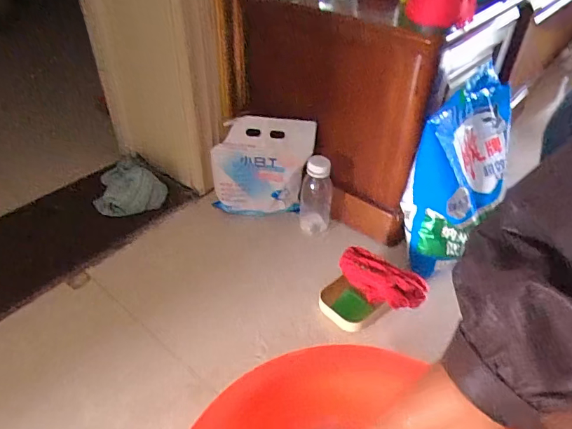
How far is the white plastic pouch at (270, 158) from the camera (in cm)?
84.5
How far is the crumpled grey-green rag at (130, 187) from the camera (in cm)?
87.5
